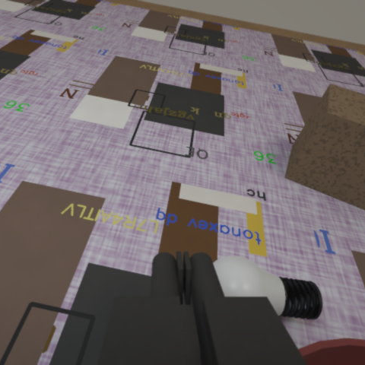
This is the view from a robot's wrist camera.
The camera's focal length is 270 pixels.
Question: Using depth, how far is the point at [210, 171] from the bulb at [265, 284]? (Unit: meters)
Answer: 0.150

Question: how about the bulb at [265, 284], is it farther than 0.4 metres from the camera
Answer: No

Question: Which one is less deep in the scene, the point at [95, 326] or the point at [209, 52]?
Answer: point at [95, 326]

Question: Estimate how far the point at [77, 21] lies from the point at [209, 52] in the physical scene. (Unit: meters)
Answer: 0.287

